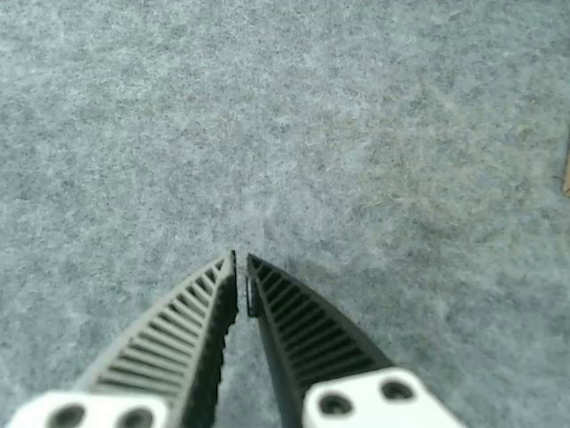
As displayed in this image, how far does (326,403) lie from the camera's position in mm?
74

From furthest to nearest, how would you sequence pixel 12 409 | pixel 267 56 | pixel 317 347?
pixel 267 56 → pixel 12 409 → pixel 317 347

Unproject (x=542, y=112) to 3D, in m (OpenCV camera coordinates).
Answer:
(0.116, -0.046, 0.181)

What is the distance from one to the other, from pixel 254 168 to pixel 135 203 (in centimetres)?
5.2

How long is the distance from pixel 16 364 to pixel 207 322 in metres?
0.101

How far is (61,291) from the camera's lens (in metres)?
0.158

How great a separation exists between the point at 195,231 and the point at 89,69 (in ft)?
0.324

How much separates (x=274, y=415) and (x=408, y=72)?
15.7 centimetres

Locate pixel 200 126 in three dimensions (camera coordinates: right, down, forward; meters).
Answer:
(-0.037, -0.041, 0.181)

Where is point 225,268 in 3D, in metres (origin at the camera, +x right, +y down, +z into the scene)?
(-0.017, 0.015, 0.119)

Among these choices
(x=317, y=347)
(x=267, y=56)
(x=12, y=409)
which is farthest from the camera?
(x=267, y=56)

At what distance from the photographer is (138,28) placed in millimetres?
201

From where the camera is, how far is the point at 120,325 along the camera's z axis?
0.501ft

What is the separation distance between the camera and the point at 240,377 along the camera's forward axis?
0.146m

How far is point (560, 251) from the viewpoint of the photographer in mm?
161

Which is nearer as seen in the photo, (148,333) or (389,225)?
(148,333)

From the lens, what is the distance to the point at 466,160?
17.4 cm

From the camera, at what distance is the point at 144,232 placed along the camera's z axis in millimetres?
165

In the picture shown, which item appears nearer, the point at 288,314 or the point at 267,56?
the point at 288,314

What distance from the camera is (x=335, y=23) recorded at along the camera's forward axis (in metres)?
0.198

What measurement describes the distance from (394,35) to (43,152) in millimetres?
171

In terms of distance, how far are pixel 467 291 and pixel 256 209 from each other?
0.090 m
